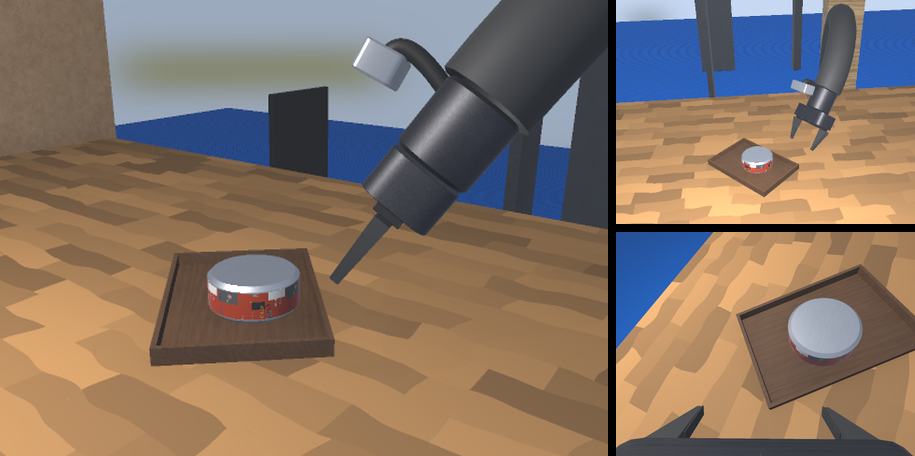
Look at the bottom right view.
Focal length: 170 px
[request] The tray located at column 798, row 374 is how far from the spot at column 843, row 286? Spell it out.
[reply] sixteen centimetres
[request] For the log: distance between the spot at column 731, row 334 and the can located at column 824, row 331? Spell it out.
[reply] fourteen centimetres
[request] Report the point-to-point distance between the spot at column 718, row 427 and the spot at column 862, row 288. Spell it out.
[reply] twenty-eight centimetres
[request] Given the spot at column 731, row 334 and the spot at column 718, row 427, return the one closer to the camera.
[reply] the spot at column 718, row 427
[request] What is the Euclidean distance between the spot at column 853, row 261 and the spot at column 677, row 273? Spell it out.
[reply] one hundred sixty centimetres
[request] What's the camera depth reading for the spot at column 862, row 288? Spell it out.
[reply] twenty-five centimetres
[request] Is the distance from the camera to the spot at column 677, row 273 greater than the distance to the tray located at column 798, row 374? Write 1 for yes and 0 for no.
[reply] 1
